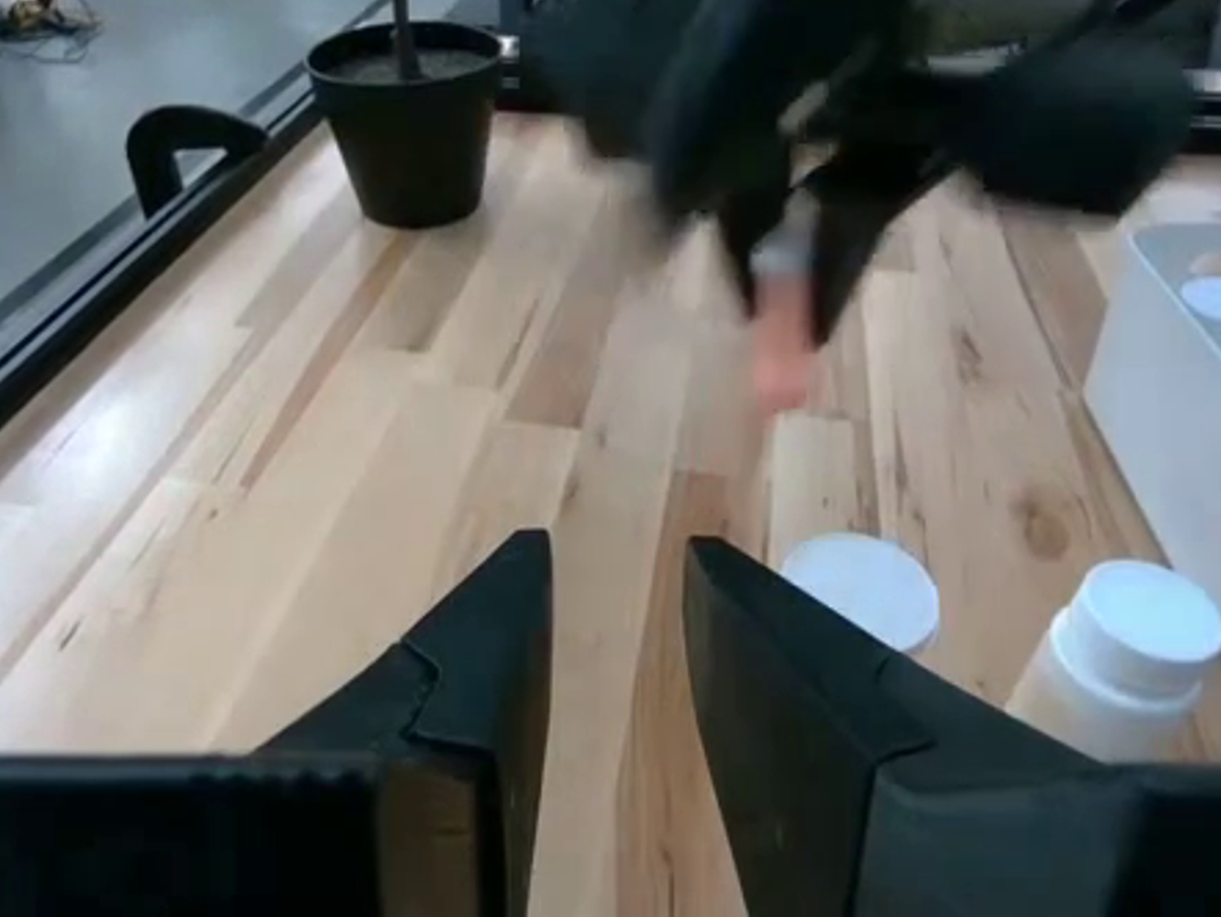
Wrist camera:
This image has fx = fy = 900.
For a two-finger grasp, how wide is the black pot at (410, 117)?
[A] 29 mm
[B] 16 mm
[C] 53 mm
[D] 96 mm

D

